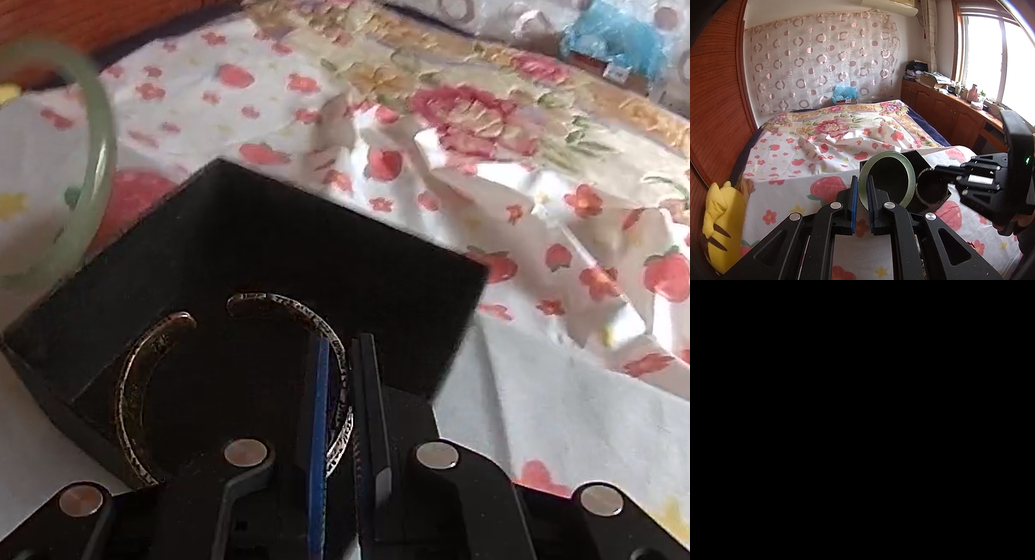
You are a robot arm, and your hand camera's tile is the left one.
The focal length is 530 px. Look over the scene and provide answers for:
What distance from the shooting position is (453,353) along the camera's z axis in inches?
6.37

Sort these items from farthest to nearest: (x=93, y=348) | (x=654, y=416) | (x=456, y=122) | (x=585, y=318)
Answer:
(x=456, y=122), (x=585, y=318), (x=654, y=416), (x=93, y=348)

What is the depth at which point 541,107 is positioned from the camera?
1.00 meters

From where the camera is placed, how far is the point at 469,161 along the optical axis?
0.80m

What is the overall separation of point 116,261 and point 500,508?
0.16m

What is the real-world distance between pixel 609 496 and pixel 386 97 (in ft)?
3.17

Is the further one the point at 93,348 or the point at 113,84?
the point at 113,84

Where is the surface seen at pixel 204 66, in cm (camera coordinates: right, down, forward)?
(-25.2, -37.5, 85.8)

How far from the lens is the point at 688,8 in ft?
4.40

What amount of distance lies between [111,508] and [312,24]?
3.934 feet

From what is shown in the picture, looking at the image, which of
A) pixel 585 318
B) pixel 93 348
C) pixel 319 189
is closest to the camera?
pixel 93 348

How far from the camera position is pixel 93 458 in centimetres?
17.3

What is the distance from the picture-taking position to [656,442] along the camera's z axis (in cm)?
20.2

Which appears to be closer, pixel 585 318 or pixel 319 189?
pixel 585 318

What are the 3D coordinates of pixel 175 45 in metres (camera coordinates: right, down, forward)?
(-0.319, -0.430, 0.873)

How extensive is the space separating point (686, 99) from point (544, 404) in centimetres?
183.8

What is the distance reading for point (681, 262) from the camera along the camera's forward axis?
54.2 cm

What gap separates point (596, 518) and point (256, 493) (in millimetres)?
51

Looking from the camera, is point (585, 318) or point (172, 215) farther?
point (585, 318)

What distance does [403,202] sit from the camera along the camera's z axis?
0.73 m

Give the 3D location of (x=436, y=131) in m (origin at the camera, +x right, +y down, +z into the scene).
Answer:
(0.150, -0.241, 0.827)

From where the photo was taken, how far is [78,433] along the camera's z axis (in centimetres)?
15.3

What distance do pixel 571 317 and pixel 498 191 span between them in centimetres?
22.9
